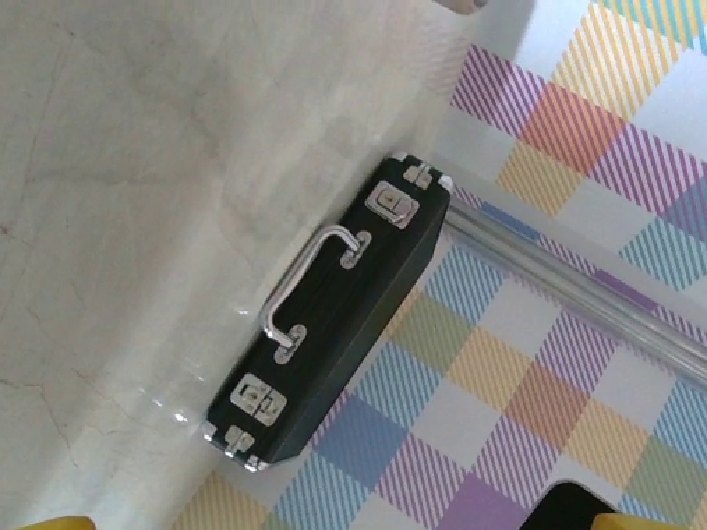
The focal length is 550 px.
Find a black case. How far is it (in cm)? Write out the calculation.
Pixel: (336, 299)
Edge pixels: (229, 456), (427, 164)
Apparent size = √((427 − 229)² + (456 − 164)²) = 353 px
Physical size ≈ 29.2 cm
Distance = focal length × physical size / apparent size = 550 × 29.2 / 353 = 45.5 cm
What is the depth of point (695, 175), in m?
0.53
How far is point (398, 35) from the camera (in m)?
0.34
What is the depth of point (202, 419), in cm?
45.4
